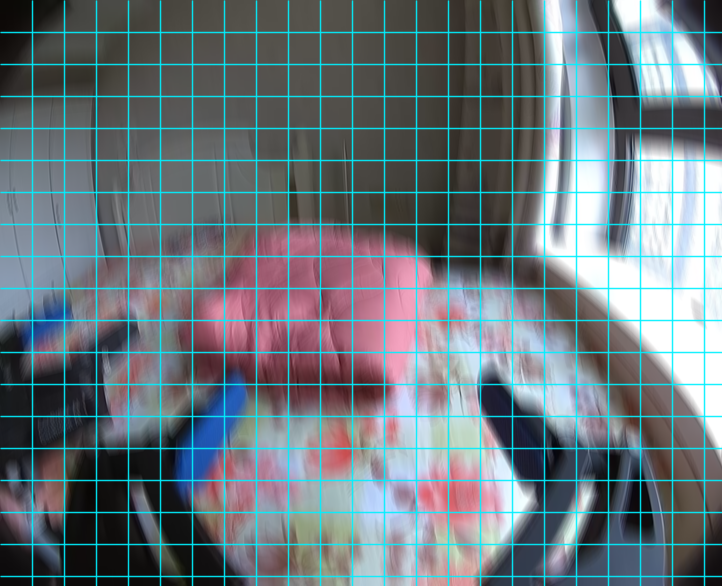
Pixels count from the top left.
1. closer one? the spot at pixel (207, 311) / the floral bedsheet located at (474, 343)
spot at pixel (207, 311)
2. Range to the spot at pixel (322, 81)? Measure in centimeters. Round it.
97
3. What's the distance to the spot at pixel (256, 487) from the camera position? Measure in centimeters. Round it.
19
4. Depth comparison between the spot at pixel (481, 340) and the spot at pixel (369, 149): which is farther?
spot at pixel (369, 149)
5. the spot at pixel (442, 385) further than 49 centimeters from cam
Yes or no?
no
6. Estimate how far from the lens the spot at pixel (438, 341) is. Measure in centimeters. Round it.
38
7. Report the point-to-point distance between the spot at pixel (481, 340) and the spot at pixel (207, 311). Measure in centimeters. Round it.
35
